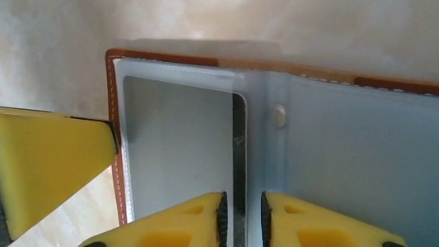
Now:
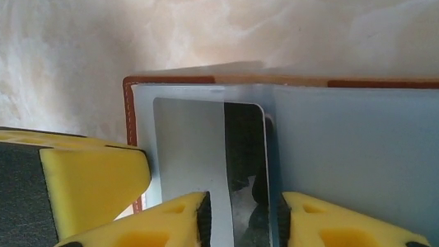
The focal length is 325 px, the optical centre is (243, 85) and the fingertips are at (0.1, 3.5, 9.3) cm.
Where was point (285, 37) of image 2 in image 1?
[289, 0]
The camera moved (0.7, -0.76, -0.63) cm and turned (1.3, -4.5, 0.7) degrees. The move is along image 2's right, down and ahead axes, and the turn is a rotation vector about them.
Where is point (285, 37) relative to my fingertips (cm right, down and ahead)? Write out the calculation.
Match in image 1: (289, 0)
Lens distortion: small
With the camera's turn undone = (289, 0) rotated by (-1.3, 4.5, -0.7) degrees = (314, 6)
Shift in y = 6 - 37 = -31 px
Pixels from centre = 6 - 85 = -79 px
Depth = (focal length * move down - pixels from centre * move ahead) / shift = (325 * (-0.76) - (-79) * (-0.63)) / (-31) = (-247 - 49.77) / (-31) = -296.77 / (-31) = 9.6 cm
Right of the camera = (x - centre x) * depth / focal length = (285 - 243) * 9.6 / 325 = 1.2 cm
Down from the camera = (y - centre y) * depth / focal length = (37 - 85) * 9.6 / 325 = -1.4 cm
From the fingertips = (right, down, depth) - fingertips = (1.2, -1.4, 9.6) - (0.1, 3.5, 9.3) = (1.1, -4.9, 0.3) cm
Between the fingers? no
